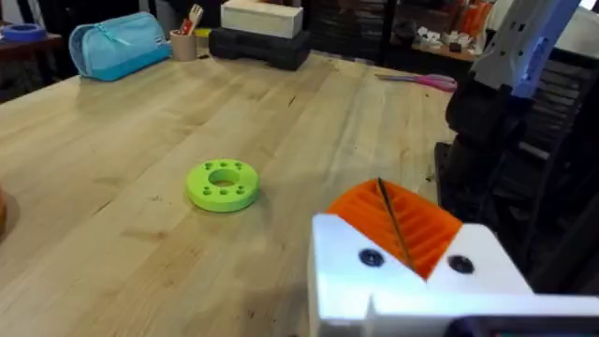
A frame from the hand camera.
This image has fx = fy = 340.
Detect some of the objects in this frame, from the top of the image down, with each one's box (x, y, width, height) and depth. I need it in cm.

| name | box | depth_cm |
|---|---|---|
| white box | [221, 0, 82, 38] | 84.6 |
| light blue pencil case | [69, 12, 102, 69] | 66.5 |
| black box | [209, 28, 101, 42] | 82.3 |
| pen cup | [170, 30, 27, 32] | 79.3 |
| pink scissors | [375, 74, 83, 19] | 85.6 |
| green ring | [186, 158, 73, 54] | 40.4 |

